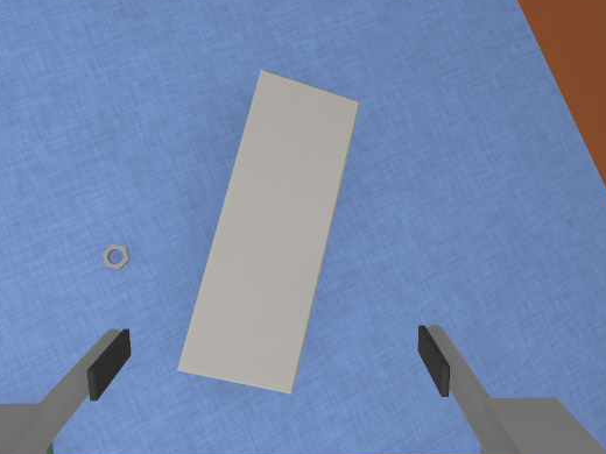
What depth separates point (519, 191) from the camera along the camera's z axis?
0.332m

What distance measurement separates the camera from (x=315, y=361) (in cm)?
28.9

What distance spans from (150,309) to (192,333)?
0.136 feet

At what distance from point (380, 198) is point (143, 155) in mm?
154

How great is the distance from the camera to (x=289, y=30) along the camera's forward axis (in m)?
0.304

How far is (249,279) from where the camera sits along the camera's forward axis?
25.3cm

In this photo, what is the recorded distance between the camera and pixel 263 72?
0.869 ft

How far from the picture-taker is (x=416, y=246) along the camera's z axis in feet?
1.020

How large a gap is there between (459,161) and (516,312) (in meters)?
0.112

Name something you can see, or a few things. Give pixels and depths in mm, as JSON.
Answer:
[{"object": "block", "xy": [270, 236], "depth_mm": 257}, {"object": "nut", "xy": [110, 250], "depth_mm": 261}]

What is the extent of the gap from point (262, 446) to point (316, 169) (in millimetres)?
167

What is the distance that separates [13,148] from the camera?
0.856 ft

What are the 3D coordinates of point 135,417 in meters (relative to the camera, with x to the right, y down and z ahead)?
(-0.094, 0.107, 0.264)

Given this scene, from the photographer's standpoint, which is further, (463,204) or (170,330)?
(463,204)

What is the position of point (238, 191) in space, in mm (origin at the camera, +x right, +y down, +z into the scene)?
(-36, -20, 256)

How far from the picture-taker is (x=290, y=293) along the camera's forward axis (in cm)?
25.7

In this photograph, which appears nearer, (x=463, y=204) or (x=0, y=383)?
(x=0, y=383)
